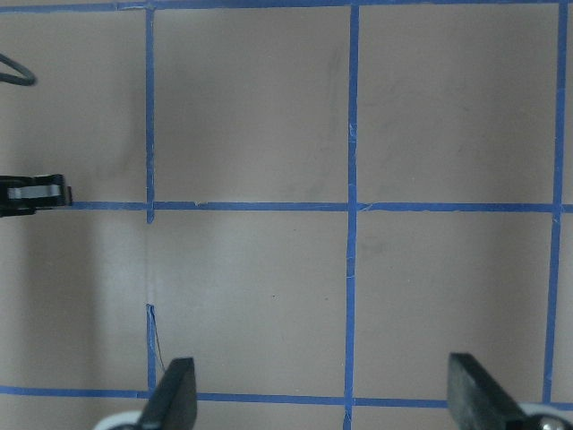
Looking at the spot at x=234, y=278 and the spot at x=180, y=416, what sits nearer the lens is the spot at x=180, y=416.
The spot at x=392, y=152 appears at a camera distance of 49.2 cm.
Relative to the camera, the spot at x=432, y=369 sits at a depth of 50.6 cm.
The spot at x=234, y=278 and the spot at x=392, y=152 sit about 24.3 cm from each other.
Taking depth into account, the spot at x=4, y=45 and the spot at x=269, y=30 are 32.7 cm apart.
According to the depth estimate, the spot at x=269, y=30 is 49.0 cm from the camera.
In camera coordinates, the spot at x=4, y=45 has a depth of 50.8 cm.
